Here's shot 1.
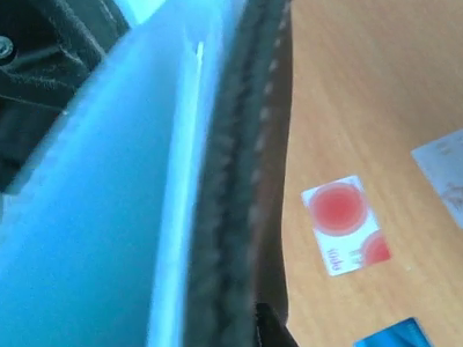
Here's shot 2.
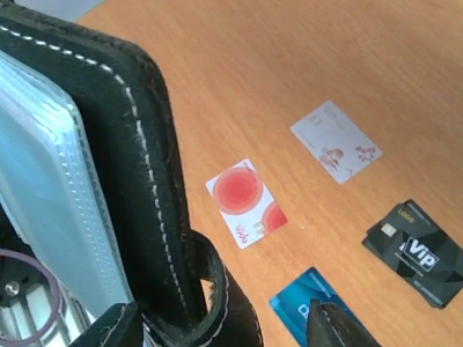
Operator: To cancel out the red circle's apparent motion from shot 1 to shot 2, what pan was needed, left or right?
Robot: left
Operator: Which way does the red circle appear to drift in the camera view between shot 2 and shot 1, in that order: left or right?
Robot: right
